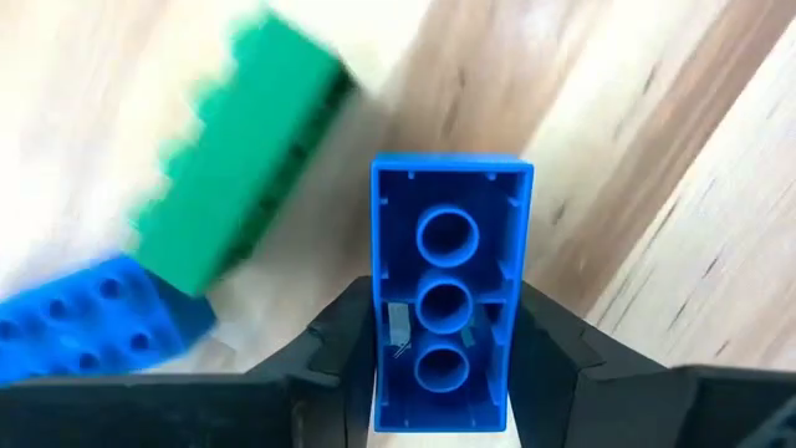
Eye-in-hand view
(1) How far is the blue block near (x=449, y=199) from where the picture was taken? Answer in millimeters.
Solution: It's about 92 millimeters away.
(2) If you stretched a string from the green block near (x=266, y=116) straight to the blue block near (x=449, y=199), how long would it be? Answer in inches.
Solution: That's roughly 1.8 inches.
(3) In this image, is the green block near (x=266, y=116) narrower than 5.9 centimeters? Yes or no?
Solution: yes
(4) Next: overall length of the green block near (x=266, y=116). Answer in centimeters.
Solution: Roughly 6.5 centimeters.
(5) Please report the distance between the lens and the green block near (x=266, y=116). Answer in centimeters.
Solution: The camera is 8.9 centimeters from the green block near (x=266, y=116).
